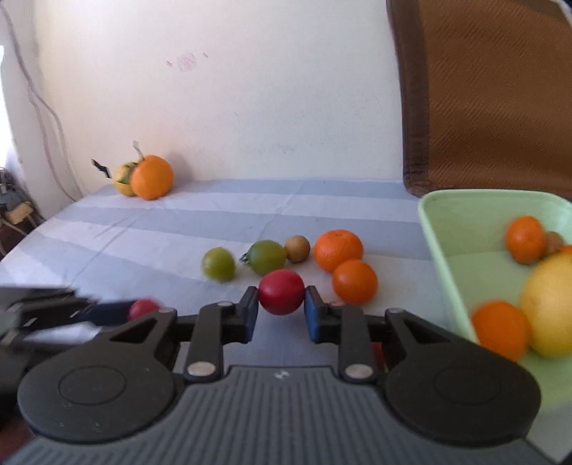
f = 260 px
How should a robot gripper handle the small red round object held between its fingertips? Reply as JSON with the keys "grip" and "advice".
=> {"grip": "gentle pinch from both sides", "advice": "Keep it centred between the fingertips and avoid squeezing hard, so that it neither slips out nor gets crushed."}
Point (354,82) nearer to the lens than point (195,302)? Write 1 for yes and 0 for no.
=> 0
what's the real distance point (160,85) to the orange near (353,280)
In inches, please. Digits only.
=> 18.2
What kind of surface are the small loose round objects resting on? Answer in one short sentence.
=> They are resting on a flat, greyish tabletop.
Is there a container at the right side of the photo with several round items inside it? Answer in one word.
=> Yes
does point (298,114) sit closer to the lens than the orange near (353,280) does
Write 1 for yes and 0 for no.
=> 0
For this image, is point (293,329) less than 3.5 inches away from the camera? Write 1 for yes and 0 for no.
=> 0
